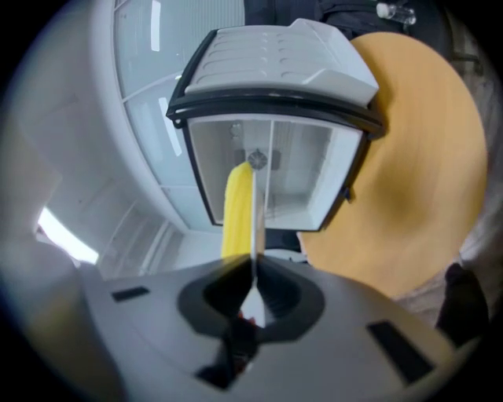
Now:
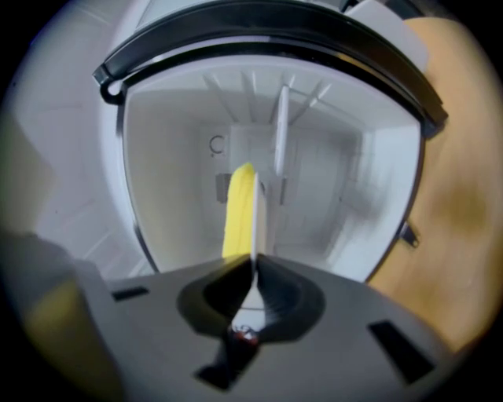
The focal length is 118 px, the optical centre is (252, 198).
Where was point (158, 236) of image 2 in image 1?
[210, 190]
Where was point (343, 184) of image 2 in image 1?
[319, 158]
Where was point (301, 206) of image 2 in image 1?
[291, 170]
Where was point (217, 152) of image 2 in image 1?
[234, 136]
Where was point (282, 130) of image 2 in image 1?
[270, 142]
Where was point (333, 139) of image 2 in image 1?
[315, 126]
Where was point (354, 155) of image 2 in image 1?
[326, 140]
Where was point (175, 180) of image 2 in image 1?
[214, 159]
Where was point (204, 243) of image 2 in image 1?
hidden
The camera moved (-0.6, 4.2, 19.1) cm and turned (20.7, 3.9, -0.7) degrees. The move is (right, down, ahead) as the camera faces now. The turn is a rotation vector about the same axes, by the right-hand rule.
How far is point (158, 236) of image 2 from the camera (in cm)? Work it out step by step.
Same point in image 1: (210, 190)
Lens distortion: too large to triangulate
Estimated depth: about 16.2 cm
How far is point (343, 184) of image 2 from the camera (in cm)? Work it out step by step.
Same point in image 1: (319, 158)
Lens distortion: too large to triangulate
Estimated depth: about 26.3 cm
